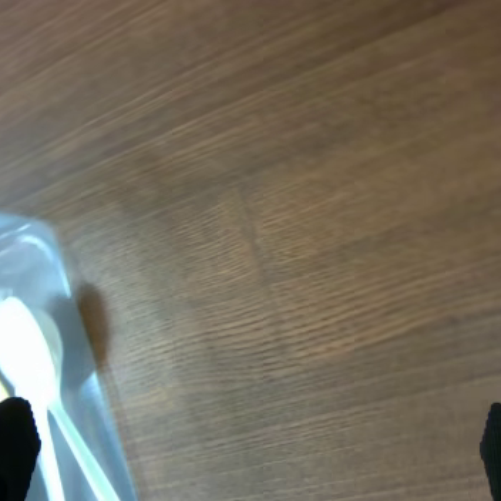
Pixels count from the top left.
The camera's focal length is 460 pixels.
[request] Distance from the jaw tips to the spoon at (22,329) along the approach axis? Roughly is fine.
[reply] 14 cm
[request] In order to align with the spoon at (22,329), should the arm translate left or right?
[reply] Left
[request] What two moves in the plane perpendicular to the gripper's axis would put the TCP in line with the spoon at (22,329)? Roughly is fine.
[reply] 13 cm left, then 7 cm down
